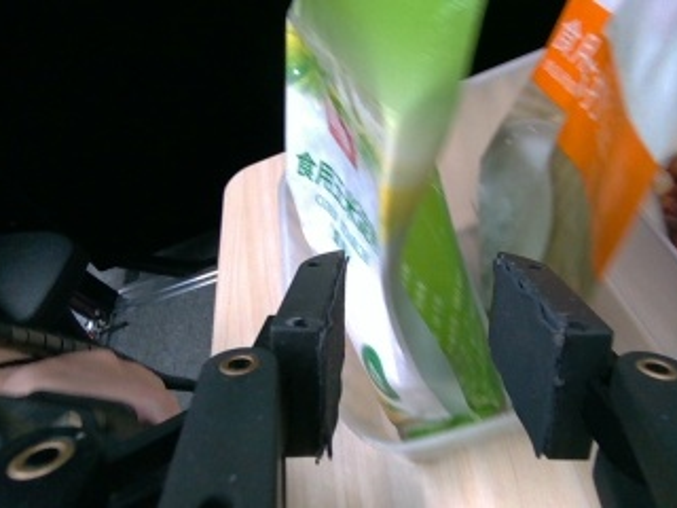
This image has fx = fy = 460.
Operator: please estimate depth for the spot at (413, 369)
Answer in a sentence.
Robot: That's 16.2 cm.
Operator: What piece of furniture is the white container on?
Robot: Table
Operator: Check which of the green-and-white pouch located at (407, 286) and the spot at (326, 142) is farther from the camera. Answer in a sentence.
Robot: The spot at (326, 142) is farther.
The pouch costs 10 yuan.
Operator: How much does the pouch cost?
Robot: 10 yuan
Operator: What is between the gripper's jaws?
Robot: Pouch
Operator: Relative to the camera, is the spot at (316, 191) nearer than the spot at (667, 384)? Reply YES or NO.
Robot: NO
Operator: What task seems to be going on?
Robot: A gripper is picking up or placing a packaged pouch at a light-coloured container.
